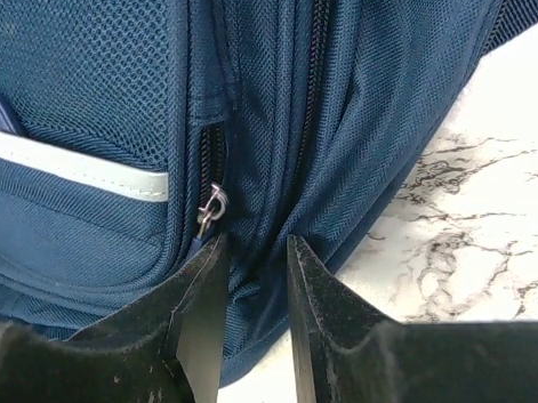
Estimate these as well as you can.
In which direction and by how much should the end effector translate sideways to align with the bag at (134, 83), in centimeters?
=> For the bag at (134, 83): 2.9cm left.
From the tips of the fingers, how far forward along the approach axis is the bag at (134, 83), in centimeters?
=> Close to 1.2cm.
